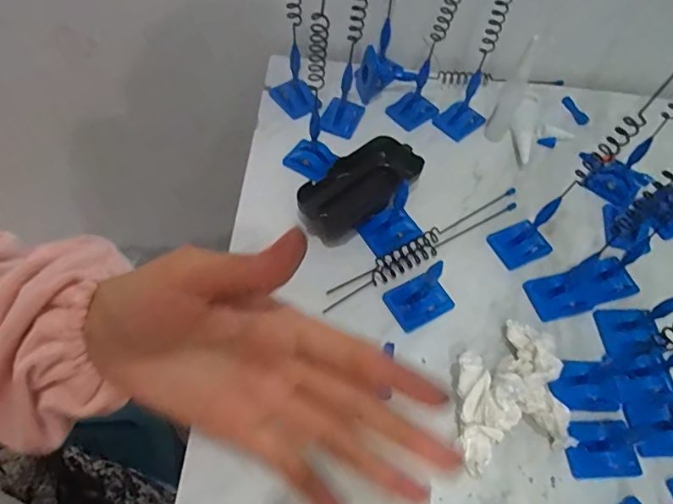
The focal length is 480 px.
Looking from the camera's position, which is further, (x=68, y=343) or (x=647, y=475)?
(x=647, y=475)

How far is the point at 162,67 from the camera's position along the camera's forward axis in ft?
1.772

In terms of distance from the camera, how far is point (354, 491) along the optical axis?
19.6 cm

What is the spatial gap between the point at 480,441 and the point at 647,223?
247 millimetres

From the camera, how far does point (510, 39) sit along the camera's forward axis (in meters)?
0.484

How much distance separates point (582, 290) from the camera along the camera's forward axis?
0.353 meters

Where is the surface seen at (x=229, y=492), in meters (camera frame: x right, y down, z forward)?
(-0.063, 0.141, 0.280)

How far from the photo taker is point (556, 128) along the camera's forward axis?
0.465m

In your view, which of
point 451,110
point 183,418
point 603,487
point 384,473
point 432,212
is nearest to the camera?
point 384,473

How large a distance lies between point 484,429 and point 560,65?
0.403m

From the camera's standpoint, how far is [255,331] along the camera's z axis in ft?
0.666

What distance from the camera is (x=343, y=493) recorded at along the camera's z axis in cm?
19.7

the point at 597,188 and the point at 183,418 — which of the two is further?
the point at 597,188

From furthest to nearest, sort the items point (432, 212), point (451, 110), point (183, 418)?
point (451, 110), point (432, 212), point (183, 418)

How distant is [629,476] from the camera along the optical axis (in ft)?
0.982

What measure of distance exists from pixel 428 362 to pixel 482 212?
0.143 meters

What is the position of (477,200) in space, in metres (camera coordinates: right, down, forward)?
(0.122, -0.044, 0.411)

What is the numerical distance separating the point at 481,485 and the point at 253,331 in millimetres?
187

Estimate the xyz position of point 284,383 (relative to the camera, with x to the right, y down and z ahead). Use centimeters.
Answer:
(-2.3, 5.7, 20.5)

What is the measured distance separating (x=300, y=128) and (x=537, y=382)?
0.950 feet

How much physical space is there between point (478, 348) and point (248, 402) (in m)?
0.193

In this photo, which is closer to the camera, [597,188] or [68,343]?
[68,343]

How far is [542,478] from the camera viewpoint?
29.6 cm
